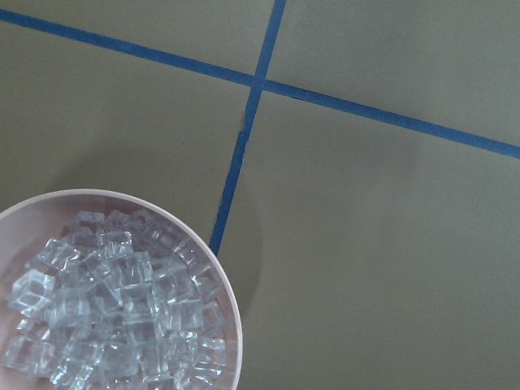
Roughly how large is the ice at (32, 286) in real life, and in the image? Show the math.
Actual size: about 3.4 cm
Edge pixels: (25, 316), (37, 271)
Size in the image = sqrt((37 - 25)^2 + (316 - 271)^2) = 47 px
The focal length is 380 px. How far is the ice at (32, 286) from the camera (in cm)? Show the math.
Depth = focal length * actual size / size in the image = 380 * 3.4 / 47 = 27.5 cm
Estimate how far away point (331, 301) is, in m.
0.338
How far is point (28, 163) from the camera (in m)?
0.335
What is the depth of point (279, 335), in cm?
33.8
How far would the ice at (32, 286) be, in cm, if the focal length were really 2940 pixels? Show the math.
Depth = focal length * actual size / size in the image = 2940 * 3.4 / 47 = 212.7 cm
